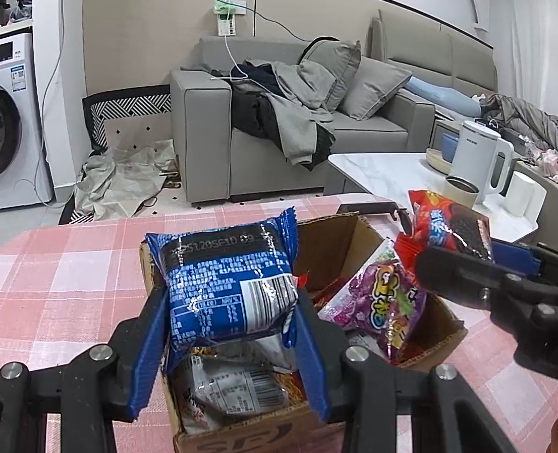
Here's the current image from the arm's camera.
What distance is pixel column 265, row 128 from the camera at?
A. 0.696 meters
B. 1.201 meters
B
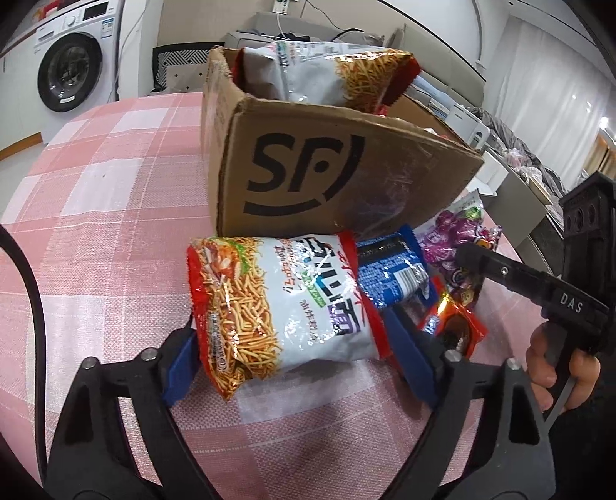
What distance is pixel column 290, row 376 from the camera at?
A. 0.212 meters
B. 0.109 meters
B
